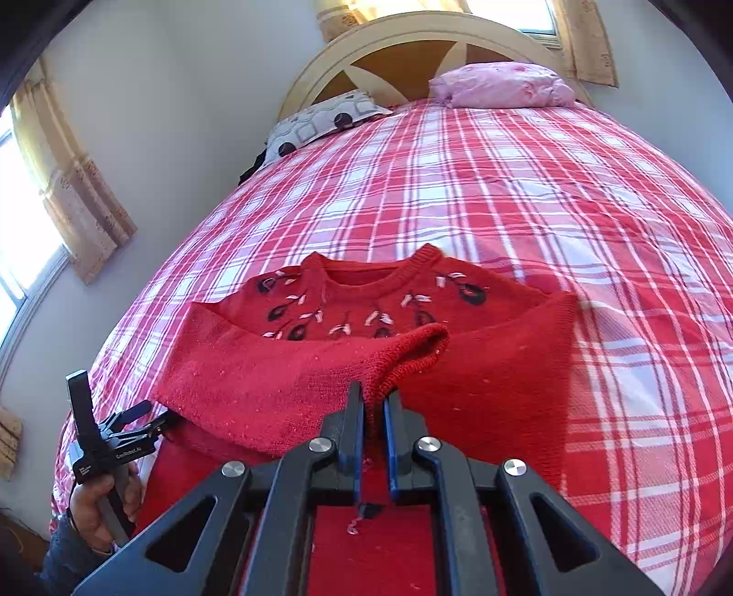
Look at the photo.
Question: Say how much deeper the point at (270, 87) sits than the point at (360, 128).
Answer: Approximately 290mm.

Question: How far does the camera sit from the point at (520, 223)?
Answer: Around 293mm.

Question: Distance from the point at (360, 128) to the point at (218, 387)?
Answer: I'd say 1114mm.

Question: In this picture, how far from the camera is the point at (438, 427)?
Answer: I'd say 164mm.

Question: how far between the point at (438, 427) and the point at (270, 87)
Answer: Estimated: 1961mm.

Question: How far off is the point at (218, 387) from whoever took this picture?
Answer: It's about 206mm away.

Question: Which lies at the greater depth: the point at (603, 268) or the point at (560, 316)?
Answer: The point at (603, 268) is further.

